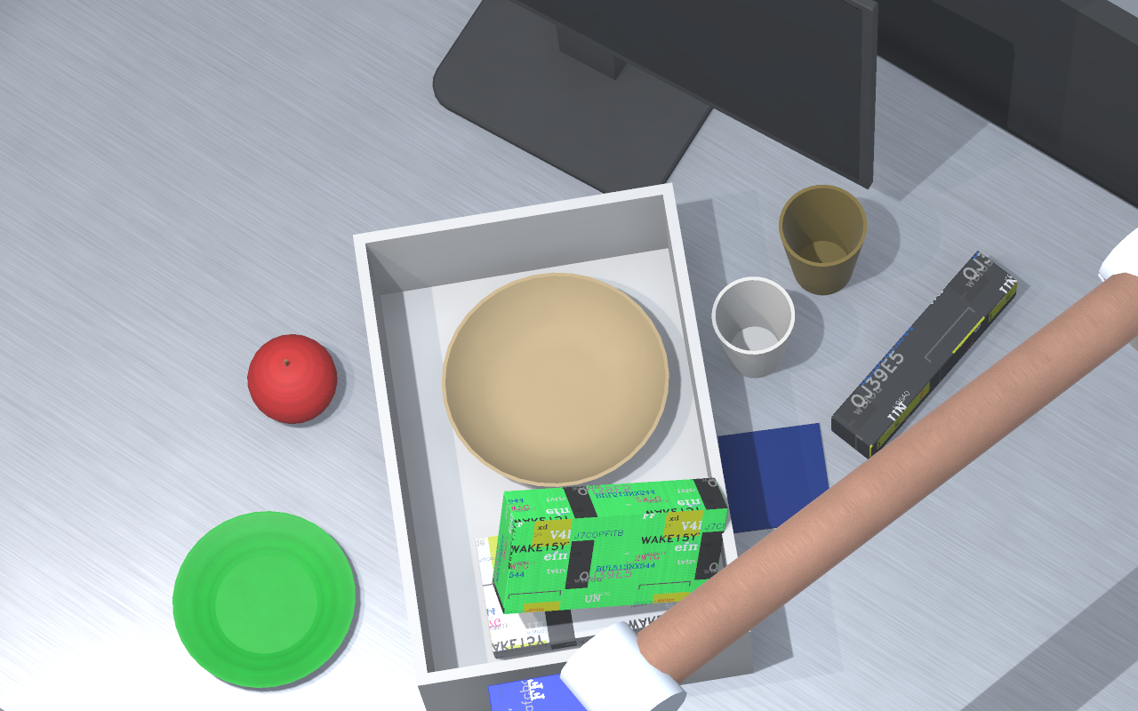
* **depth at the bowl at x=555, y=379:** 11 ft.
